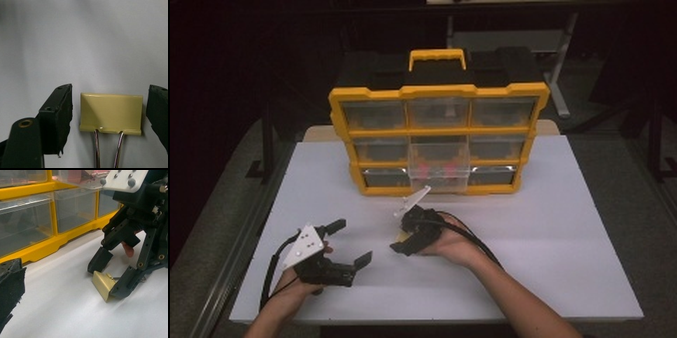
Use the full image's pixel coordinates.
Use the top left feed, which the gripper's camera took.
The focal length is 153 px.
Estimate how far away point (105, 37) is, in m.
0.147
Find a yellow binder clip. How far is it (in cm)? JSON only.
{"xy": [110, 113], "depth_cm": 9.2}
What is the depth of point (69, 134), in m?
0.113
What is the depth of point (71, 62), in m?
0.139
